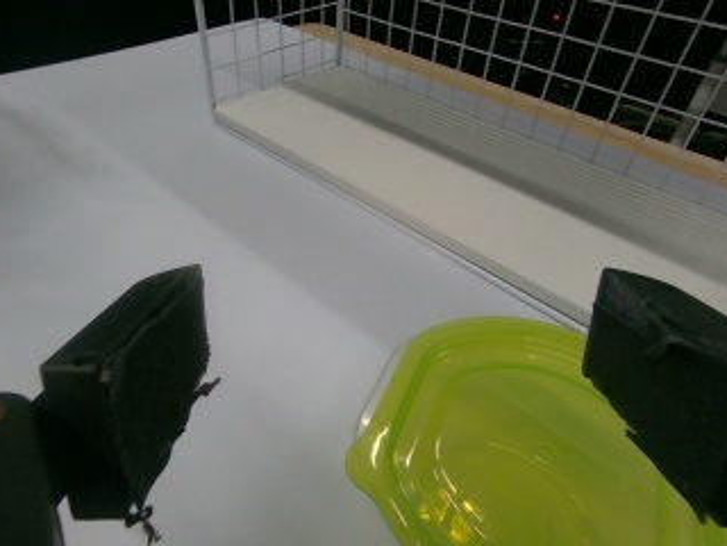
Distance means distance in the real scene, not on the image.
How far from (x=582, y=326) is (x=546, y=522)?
0.110 metres

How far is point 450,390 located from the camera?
0.738ft

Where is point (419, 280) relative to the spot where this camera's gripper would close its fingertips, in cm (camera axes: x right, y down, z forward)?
(2.7, -0.2, 17.7)

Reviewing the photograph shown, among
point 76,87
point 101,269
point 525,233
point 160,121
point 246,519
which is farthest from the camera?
point 76,87

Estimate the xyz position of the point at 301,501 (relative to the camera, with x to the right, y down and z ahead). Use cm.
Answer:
(-2.4, 8.9, 19.0)

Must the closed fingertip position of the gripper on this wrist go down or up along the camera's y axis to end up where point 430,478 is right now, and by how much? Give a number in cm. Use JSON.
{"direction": "down", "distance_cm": 7.5}

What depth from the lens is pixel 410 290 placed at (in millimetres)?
283

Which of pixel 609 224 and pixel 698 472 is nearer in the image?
pixel 698 472

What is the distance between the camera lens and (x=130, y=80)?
0.474m

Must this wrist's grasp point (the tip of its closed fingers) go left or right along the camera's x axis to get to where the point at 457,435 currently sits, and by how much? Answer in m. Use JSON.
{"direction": "right", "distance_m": 0.035}

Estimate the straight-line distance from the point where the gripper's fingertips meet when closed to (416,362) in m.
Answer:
0.125

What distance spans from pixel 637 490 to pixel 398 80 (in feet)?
1.289

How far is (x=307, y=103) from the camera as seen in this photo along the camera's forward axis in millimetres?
425

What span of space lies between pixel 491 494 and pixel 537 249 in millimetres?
153

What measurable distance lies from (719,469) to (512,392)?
0.163 m

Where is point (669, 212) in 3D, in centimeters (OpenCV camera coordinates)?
(20.3, -4.0, 33.3)

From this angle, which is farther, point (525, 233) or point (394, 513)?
point (525, 233)

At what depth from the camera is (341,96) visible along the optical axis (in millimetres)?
440

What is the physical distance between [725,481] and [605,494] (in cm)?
15.0

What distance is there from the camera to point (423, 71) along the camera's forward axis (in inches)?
21.74

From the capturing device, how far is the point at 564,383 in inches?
9.15

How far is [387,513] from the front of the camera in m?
0.188

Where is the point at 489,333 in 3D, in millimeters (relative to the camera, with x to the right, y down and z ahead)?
(62, 30, 245)

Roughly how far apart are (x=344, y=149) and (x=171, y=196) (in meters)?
0.130

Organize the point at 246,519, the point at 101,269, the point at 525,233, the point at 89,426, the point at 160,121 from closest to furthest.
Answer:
the point at 89,426 → the point at 246,519 → the point at 101,269 → the point at 525,233 → the point at 160,121

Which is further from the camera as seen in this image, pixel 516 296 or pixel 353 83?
pixel 353 83

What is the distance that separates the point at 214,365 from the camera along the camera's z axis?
0.770 ft
